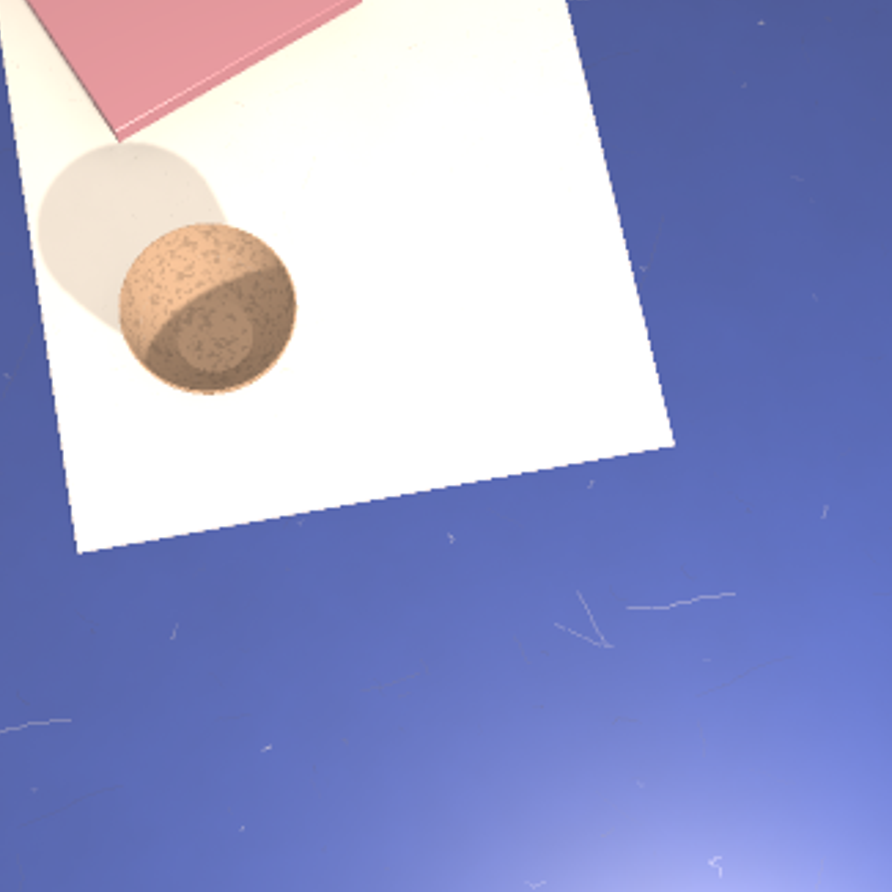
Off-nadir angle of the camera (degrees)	14
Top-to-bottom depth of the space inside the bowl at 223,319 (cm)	4.9
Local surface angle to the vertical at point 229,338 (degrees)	90
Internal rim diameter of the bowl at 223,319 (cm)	9.4
